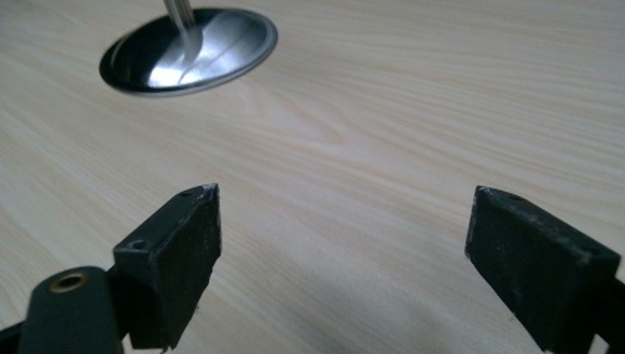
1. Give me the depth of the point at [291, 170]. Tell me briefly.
Estimated at 6.8 inches.
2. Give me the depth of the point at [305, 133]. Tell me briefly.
Estimated at 7.5 inches.
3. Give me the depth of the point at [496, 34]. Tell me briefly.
Estimated at 9.8 inches.
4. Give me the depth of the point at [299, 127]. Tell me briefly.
Estimated at 7.6 inches.
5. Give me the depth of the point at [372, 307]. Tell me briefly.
Estimated at 4.8 inches.
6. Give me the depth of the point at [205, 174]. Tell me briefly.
Estimated at 6.9 inches.
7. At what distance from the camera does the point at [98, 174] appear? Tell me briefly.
7.1 inches from the camera.
